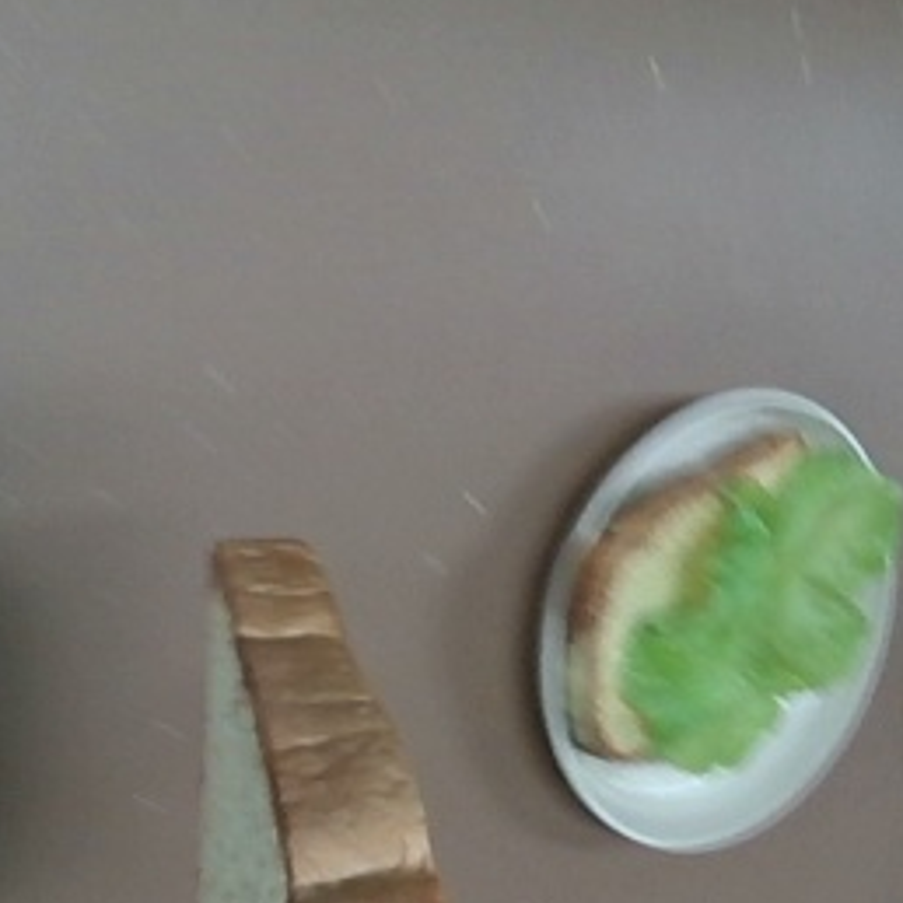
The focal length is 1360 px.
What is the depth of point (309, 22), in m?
0.434
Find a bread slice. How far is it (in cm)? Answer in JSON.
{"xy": [631, 572], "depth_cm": 51.3}
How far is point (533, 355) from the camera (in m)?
0.515
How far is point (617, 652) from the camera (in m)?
0.521
